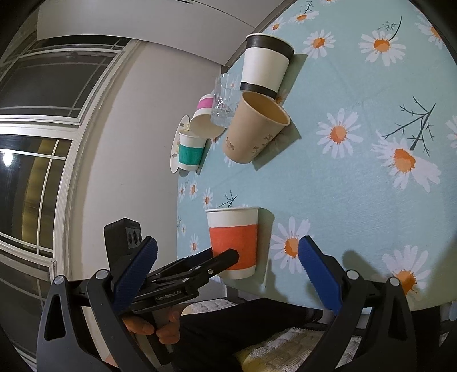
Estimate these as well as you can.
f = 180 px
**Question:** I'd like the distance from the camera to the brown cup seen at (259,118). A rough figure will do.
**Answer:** That's 7 inches.

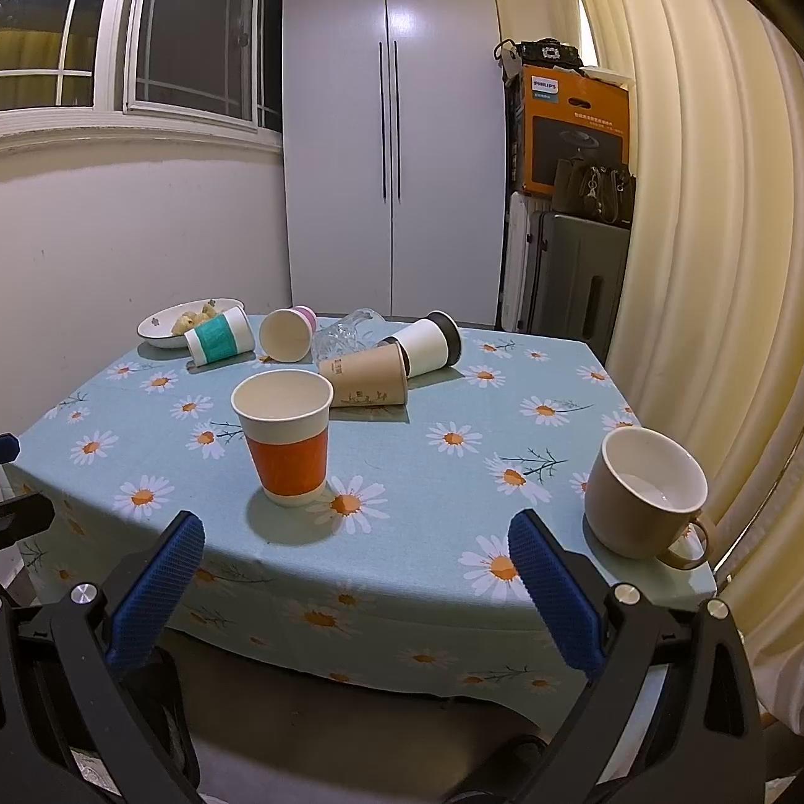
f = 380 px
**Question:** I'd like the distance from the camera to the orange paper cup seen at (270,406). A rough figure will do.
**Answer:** That's 12 inches.

